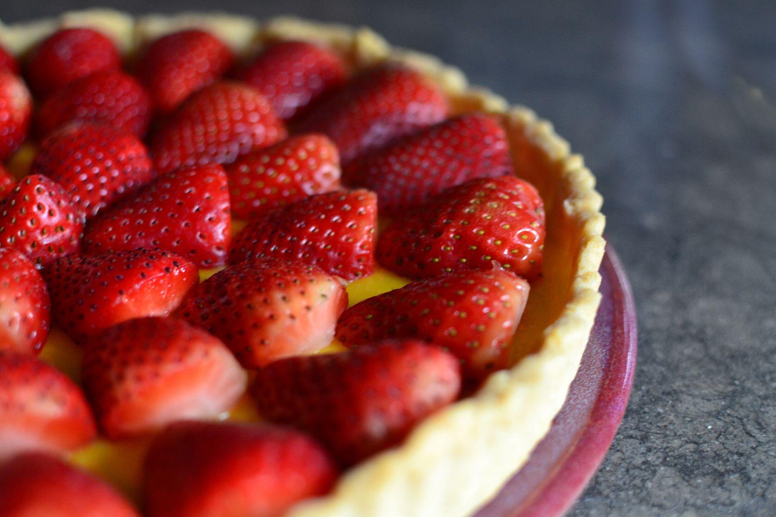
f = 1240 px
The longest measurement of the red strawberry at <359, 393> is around 3.6 centimeters.
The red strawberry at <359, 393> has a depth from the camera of 21.6 centimeters.
